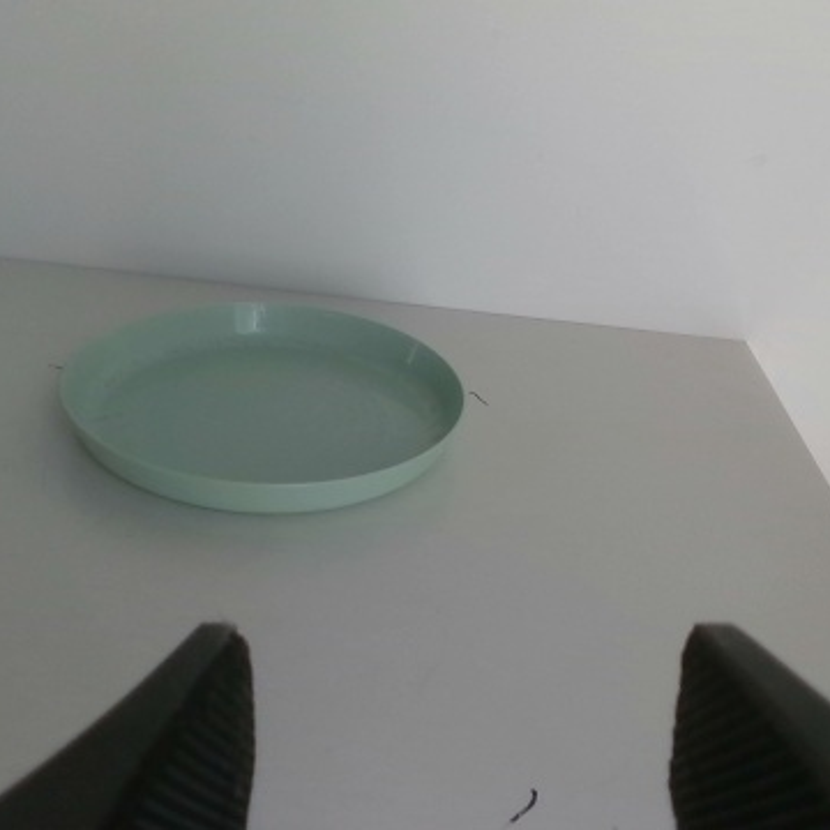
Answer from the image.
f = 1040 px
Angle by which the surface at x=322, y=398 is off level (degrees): 1
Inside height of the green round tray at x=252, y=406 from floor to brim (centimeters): 1.6
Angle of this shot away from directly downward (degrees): 62
